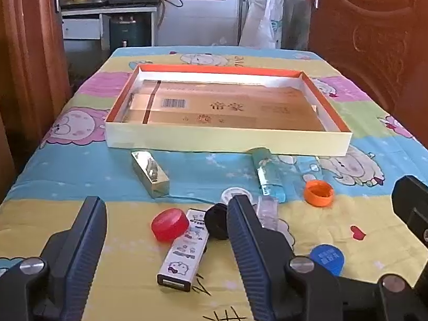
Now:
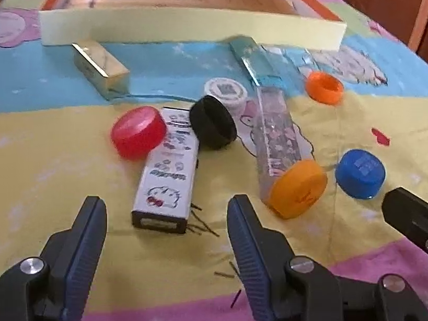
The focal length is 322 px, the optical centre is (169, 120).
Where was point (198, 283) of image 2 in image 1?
out of view
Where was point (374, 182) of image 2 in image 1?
[332, 269]
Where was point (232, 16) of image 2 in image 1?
[256, 132]
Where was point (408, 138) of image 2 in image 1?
[385, 233]
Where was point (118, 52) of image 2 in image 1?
[164, 160]
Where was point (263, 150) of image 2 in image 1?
hidden
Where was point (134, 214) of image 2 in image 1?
[159, 276]
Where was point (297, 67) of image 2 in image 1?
[302, 175]
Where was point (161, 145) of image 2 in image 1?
[183, 235]
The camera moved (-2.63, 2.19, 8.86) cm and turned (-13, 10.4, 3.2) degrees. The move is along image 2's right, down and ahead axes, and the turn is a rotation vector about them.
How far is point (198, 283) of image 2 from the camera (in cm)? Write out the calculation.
Match in image 1: out of view, so can't triangulate
Depth ≈ 11.8 cm
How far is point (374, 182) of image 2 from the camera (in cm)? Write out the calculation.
Match in image 1: (332, 269)
Lens distortion: too large to triangulate
Depth ≈ 14.8 cm
